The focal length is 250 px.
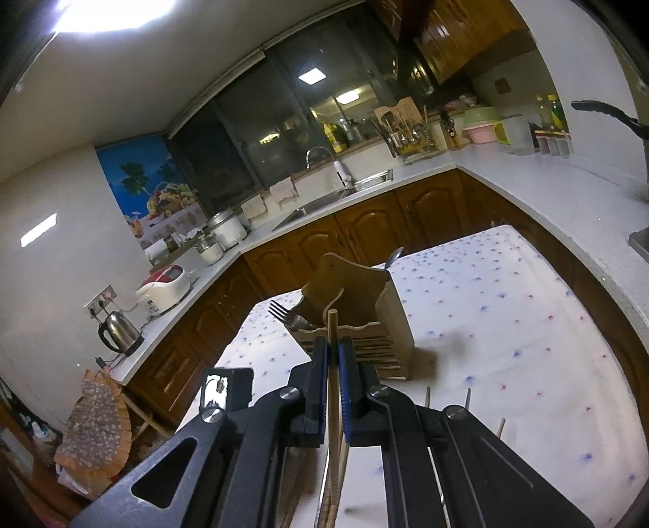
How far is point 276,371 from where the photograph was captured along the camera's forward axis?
0.457 m

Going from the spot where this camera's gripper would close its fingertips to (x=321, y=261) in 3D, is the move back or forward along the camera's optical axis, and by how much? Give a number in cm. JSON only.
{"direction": "forward", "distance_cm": 20.2}

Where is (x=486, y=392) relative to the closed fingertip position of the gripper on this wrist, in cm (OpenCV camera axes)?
(18.4, 9.7, 10.2)

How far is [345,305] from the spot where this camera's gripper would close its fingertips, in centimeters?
20.0

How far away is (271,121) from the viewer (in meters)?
1.709

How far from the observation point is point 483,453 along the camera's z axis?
1.83 inches

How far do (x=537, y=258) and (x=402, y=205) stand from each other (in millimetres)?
919

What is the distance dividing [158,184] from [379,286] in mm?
2280

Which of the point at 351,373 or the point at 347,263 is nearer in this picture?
the point at 351,373

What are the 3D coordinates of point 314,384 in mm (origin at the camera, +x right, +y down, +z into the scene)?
(-6, 37, 83)

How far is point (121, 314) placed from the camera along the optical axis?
896 millimetres

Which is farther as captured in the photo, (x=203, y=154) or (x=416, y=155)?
(x=203, y=154)

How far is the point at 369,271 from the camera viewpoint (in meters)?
0.310

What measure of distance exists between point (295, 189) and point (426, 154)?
98.9 cm

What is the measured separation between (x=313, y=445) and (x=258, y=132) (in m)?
2.217

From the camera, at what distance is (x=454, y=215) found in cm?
114.6

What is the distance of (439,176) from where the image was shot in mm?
1066

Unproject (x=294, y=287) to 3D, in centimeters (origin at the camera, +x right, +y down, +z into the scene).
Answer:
(-23.5, 5.3, 163.8)

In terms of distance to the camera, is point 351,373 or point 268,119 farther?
point 268,119

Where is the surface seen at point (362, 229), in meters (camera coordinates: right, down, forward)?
(0.174, -0.267, 1.317)

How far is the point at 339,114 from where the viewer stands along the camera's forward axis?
1577 mm

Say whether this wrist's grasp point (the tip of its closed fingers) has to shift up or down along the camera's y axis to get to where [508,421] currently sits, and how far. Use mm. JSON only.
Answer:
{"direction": "down", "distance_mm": 117}

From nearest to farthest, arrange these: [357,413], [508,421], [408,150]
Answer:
[357,413], [508,421], [408,150]

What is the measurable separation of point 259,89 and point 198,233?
1317 millimetres

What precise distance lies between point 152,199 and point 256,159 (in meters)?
0.976

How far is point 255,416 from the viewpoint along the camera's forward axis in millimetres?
64

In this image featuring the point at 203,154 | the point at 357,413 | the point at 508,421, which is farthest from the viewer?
the point at 203,154
